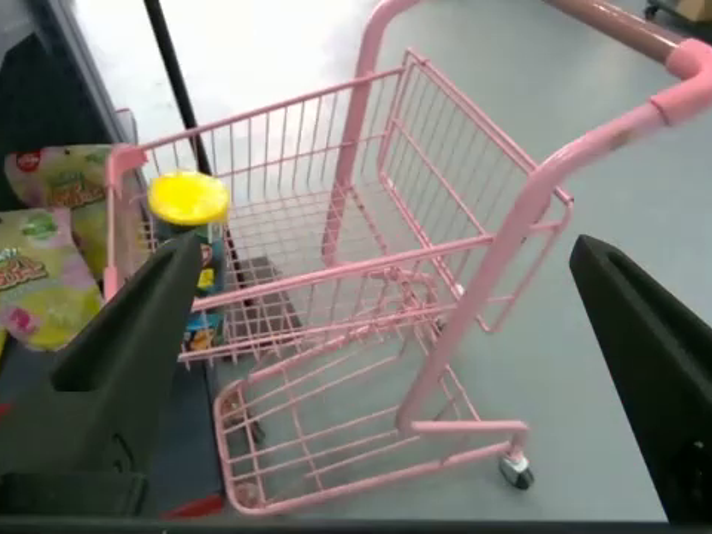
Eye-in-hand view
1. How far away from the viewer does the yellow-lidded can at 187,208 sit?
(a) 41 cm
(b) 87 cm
(a) 41 cm
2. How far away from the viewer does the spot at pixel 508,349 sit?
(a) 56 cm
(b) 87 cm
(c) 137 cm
(c) 137 cm
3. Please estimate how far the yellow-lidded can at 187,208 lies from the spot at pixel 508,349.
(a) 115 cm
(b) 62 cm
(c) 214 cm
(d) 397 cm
(a) 115 cm
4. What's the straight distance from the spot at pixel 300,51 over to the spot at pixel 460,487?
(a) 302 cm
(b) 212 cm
(b) 212 cm
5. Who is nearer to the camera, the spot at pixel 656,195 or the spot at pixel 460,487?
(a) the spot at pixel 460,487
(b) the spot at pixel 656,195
(a) the spot at pixel 460,487
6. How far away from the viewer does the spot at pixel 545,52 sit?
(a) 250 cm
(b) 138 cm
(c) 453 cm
(a) 250 cm
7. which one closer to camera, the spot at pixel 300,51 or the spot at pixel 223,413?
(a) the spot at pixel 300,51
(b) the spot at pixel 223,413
(b) the spot at pixel 223,413
